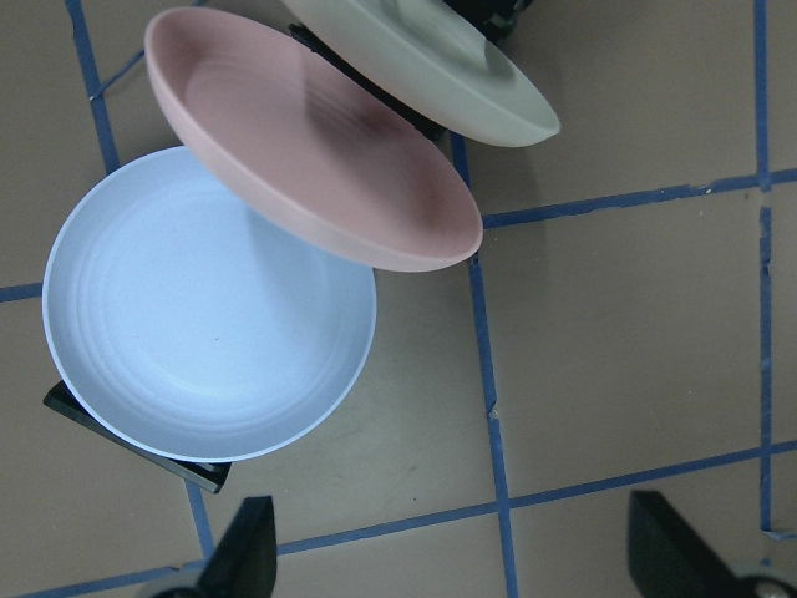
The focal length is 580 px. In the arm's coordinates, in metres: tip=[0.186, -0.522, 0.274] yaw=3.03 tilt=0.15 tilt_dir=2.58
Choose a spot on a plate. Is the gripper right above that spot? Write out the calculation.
Plate: at (206, 333)
Going straight down, the gripper lands at: (376, 325)
Gap right in the picture: about -0.115 m
Gap up in the picture: about -0.002 m
Picture right, in the arm's axes = (cos(yaw), sin(yaw)) = (cos(3.03), sin(3.03)) = (-0.994, 0.111)
Picture up, in the arm's axes = (-sin(yaw), cos(yaw)) = (-0.111, -0.994)
Move = gap right * picture right + gap up * picture up = -0.115 * (-0.994, 0.111) + (-0.002) * (-0.111, -0.994) = (0.115, -0.011) m
Goal = tip + move = (0.186, -0.522) + (0.115, -0.011) = (0.301, -0.533) m
Distance to move = sqrt(0.115^2 + (-0.011)^2) = 0.116 m
Lined up (within 0.02 m)? 0.116 >= 0.02, so no
